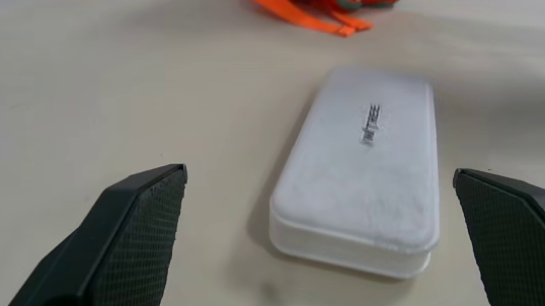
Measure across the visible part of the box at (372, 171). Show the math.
Actual size ≈ 7.9 cm
Edges: (290, 154), (438, 185)
Apparent size = sqrt((438 - 290)^2 + (185 - 154)^2) = 151 px
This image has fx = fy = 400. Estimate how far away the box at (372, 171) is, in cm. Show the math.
Distance = focal length * actual size / apparent size = 400 * 7.9 / 151 = 20.9 cm
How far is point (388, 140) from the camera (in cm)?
22.9
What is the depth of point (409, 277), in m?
0.18
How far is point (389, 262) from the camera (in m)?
0.18
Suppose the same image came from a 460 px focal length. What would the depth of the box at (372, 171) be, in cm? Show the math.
Distance = focal length * actual size / apparent size = 460 * 7.9 / 151 = 24.1 cm
